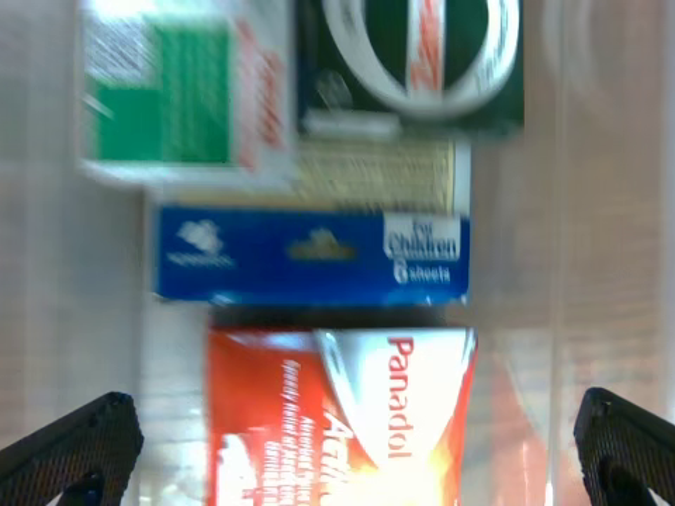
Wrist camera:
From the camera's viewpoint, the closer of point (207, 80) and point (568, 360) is point (207, 80).
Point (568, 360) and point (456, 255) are 8.4 cm apart.
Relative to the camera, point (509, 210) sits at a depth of 18.7 cm.
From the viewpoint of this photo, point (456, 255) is 15.2 cm away.
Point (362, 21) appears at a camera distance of 12.0 cm.
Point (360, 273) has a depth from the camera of 14.6 cm.
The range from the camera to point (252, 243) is 14.1 cm.
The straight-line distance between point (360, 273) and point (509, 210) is 8.0 cm.
